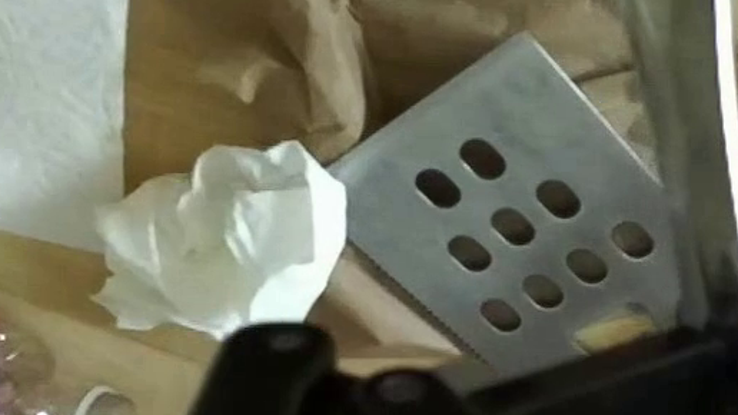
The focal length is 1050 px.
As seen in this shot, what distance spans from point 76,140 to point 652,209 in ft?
0.581

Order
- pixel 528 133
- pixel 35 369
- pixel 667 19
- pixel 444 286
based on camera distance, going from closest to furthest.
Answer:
pixel 667 19 < pixel 528 133 < pixel 444 286 < pixel 35 369

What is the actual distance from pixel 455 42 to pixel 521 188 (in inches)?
1.80

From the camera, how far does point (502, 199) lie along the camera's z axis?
0.303 meters

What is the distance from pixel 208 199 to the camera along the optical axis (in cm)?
30.9

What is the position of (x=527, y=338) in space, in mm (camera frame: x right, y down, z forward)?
(50, 41, 327)

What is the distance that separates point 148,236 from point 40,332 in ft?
0.315

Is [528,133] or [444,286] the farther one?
[444,286]

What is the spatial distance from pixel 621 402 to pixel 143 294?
23.5cm

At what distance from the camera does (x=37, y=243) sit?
0.372 metres

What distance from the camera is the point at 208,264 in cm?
31.3

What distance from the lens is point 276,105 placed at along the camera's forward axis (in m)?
0.302

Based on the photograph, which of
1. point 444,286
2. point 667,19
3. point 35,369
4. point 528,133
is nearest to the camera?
point 667,19

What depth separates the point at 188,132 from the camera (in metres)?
0.324

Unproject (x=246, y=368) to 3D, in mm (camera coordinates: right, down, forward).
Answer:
(-14, 18, 121)

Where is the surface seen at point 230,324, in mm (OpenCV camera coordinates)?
(-39, 34, 313)

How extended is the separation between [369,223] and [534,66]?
0.236 ft

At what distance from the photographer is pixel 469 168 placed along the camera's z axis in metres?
0.302

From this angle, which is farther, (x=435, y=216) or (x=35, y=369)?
(x=35, y=369)

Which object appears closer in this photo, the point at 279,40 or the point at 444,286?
the point at 279,40

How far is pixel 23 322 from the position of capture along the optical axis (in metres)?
0.393

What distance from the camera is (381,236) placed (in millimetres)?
320

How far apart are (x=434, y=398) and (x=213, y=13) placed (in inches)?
8.05
